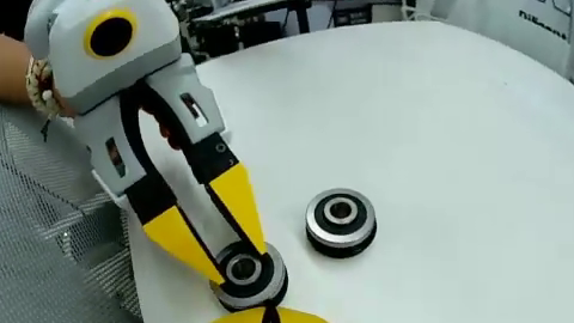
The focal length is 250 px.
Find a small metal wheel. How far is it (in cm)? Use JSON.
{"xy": [341, 221], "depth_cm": 13.8}
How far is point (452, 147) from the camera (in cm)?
19.3
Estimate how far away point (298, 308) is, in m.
0.127
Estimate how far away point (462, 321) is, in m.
0.095
